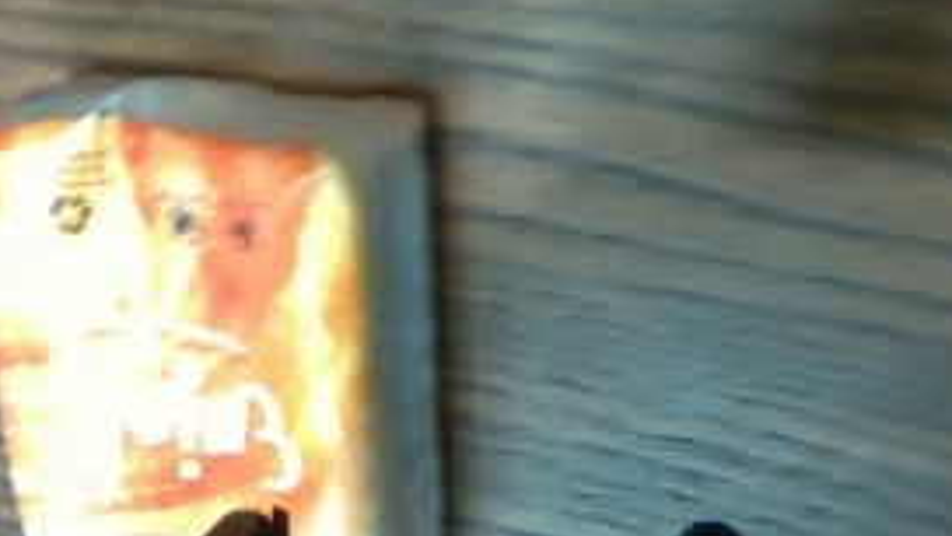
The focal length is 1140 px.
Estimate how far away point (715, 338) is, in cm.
13.6
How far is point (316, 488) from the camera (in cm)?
12.9
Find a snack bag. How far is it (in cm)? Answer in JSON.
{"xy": [197, 211], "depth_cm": 12.4}
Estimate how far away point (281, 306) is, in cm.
12.4
